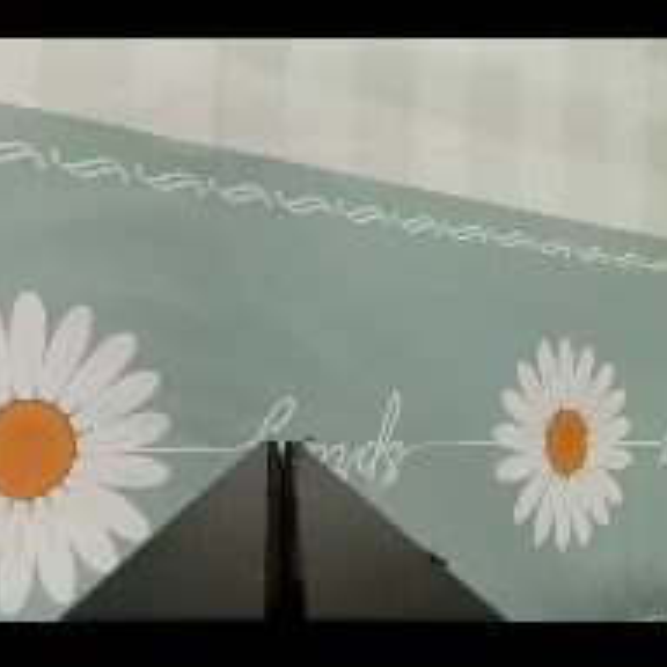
### What's farther from the viewpoint: the spot at pixel <630, 317> or the spot at pixel <15, 338>?
The spot at pixel <630, 317>.

### What's the z-distance of the spot at pixel <109, 116> from the camera in mm? Roughly is fine.
339 millimeters.

### How far apart, point to point, are the spot at pixel <15, 359> and the spot at pixel <15, 338> in mm? Roughly is fine.
8 millimeters.

### Depth of the spot at pixel <15, 359> from the viewer in mm? Roughly is fine.
314 millimeters.

### Depth reading at the spot at pixel <95, 418> in mm? Roughly is fine.
331 millimeters.

### I'd like the distance from the camera to the spot at pixel <536, 161>. I need it in mm. Roughly is fine.
493 millimeters.

### Measure how far the spot at pixel <501, 112> and the spot at pixel <536, 161> are from each other. I need it in mm. Roughly is fine.
37 millimeters.

